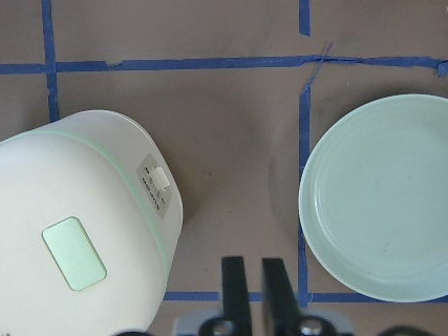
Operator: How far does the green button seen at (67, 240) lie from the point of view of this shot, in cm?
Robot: about 30.4 centimetres
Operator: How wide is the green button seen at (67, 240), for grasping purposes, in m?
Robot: about 0.026 metres
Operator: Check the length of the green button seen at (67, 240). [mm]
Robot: about 45 millimetres
